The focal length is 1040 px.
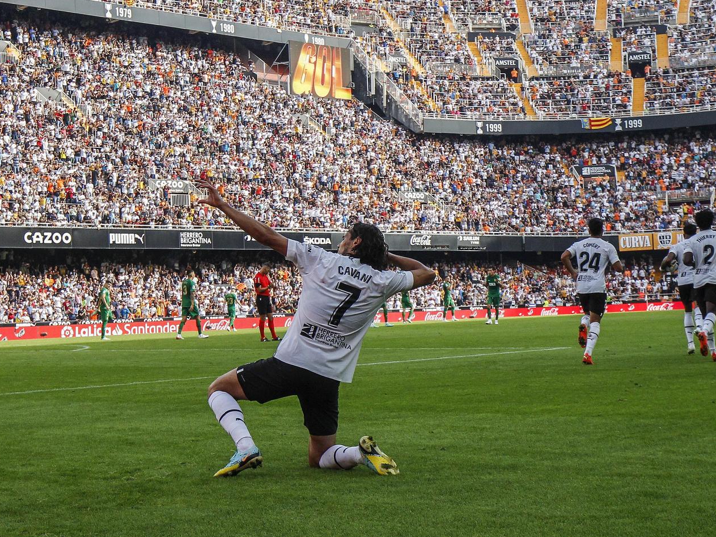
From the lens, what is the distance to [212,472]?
7.87 metres

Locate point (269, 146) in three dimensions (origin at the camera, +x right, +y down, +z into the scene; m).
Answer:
(-4.87, -6.71, 56.76)

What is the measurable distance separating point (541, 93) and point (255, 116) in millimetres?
21117

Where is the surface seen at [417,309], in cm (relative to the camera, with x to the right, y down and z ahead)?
(307, 214, 5399)

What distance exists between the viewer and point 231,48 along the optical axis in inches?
2417

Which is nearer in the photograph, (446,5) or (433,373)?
(433,373)

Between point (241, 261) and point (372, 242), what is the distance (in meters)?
46.6

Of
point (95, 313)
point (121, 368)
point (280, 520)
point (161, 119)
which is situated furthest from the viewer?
point (161, 119)

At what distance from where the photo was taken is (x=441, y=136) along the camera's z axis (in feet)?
218

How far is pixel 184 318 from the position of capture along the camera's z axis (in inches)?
1331

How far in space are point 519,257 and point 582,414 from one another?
5500 centimetres

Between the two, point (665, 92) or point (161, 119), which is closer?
point (161, 119)

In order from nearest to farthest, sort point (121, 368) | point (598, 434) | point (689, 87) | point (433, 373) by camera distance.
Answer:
point (598, 434) → point (433, 373) → point (121, 368) → point (689, 87)

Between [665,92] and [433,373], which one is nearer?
[433,373]

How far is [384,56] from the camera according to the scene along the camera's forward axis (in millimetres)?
67550

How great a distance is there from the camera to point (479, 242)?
61.2m

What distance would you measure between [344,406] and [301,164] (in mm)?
45559

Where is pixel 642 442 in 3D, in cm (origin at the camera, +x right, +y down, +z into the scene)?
(238, 145, 882)

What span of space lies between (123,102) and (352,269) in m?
47.1

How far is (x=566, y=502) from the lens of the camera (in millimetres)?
6432

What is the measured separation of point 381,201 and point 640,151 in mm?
18959

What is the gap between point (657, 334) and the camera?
91.9 feet

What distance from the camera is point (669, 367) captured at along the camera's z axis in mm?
16549
